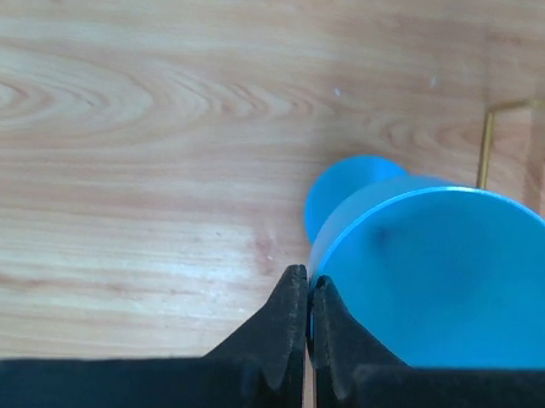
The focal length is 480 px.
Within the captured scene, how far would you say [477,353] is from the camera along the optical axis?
0.16 metres

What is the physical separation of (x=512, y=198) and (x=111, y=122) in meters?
0.28

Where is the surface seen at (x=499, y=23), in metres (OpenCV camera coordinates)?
(0.150, -0.120, 0.308)

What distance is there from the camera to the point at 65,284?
1.091 ft

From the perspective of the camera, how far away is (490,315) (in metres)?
0.16

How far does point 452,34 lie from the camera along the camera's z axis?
30.9cm

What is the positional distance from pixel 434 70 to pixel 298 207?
12.8 cm

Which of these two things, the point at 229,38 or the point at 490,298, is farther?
the point at 229,38

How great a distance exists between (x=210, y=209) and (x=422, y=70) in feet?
0.55

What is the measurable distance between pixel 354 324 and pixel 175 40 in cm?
26.5

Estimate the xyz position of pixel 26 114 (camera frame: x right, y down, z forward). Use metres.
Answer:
(-0.159, -0.058, 0.323)

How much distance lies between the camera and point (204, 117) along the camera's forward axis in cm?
32.0

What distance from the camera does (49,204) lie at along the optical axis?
328 millimetres

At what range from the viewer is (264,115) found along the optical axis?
318mm

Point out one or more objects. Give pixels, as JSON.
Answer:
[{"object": "blue wine glass", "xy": [452, 281]}]

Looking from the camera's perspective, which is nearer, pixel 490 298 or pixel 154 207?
pixel 490 298

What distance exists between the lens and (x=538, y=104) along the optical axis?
0.31 metres
